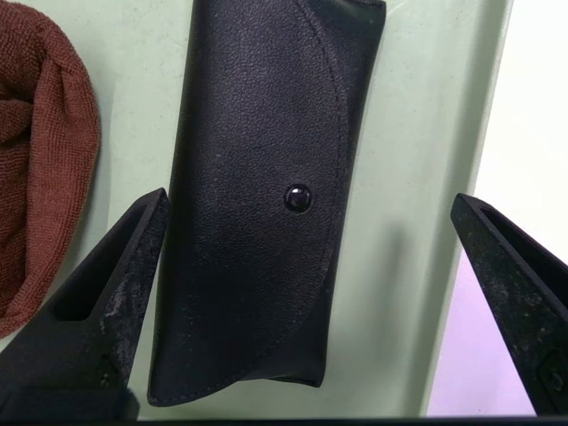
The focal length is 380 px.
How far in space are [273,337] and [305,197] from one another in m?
0.05

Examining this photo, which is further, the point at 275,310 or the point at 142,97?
the point at 142,97

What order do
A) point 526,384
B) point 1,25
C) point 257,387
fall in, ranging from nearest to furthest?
point 526,384 < point 1,25 < point 257,387

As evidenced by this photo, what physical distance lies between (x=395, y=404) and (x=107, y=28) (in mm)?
213

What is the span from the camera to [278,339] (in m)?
0.14

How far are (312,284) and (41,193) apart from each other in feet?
0.38

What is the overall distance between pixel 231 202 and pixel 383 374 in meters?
0.10

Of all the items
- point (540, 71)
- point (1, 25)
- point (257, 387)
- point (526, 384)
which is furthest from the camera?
point (257, 387)

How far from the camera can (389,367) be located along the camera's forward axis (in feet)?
0.55

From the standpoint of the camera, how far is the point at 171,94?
170mm

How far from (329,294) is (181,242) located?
6.1 cm

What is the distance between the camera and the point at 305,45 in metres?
0.13

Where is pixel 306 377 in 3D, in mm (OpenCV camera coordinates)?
(10, 70, 161)

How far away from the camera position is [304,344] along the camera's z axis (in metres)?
0.15

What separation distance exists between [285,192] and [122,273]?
0.07 metres

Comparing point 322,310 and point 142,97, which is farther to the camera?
point 142,97

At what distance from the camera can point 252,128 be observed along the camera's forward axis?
13.1 cm

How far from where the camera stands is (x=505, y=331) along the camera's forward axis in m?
0.09

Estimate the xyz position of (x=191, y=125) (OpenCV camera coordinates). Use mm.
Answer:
(-33, -31, 134)

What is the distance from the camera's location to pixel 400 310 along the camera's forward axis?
165 mm

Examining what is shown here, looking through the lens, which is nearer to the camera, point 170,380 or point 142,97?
point 170,380

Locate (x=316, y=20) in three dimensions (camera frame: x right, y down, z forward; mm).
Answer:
(11, -66, 130)

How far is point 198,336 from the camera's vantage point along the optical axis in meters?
0.14
